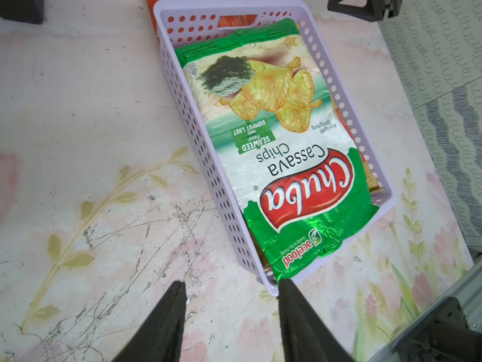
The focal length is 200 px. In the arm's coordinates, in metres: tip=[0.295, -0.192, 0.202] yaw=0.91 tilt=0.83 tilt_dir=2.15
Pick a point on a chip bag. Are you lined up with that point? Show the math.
Chip bag: pixel (285, 146)
Spot straight below the gripper: (185, 262)
Offset right in the image ≈ 0.105 m
Offset up in the image ≈ 0.129 m
Image right, in the arm's axes = (cos(yaw), sin(yaw)) = (cos(0.91), sin(0.91)) = (0.614, 0.790)
Image up, in the arm's axes = (-sin(yaw), cos(yaw)) = (-0.790, 0.614)
Move = offset right × image right + offset up × image up = 0.105 × (0.614, 0.790) + 0.129 × (-0.790, 0.614) = (-0.037, 0.162) m
Target = tip + move = (0.295, -0.192) + (-0.037, 0.162) = (0.258, -0.030) m
Length of the move = √((-0.037)² + 0.162²) = 0.166 m
Lined up (within 0.02 m)? 0.166 ≥ 0.02, so no
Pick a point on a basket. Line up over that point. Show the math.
Basket: pixel (190, 20)
Spot straight below the gripper: (185, 262)
Offset right in the image ≈ -0.020 m, ignoring height (the point only appears right of the landing spot because of the viewpoint)
Offset up in the image ≈ 0.288 m
Image right, in the arm's axes = (cos(yaw), sin(yaw)) = (cos(0.91), sin(0.91)) = (0.614, 0.790)
Image up, in the arm's axes = (-sin(yaw), cos(yaw)) = (-0.790, 0.614)
Move = offset right × image right + offset up × image up = -0.020 × (0.614, 0.790) + 0.288 × (-0.790, 0.614) = (-0.240, 0.161) m
Target = tip + move = (0.295, -0.192) + (-0.240, 0.161) = (0.055, -0.031) m
Length of the move = √((-0.240)² + 0.161²) = 0.289 m
Lined up to begin with (within 0.02 m)? 0.289 ≥ 0.02, so no
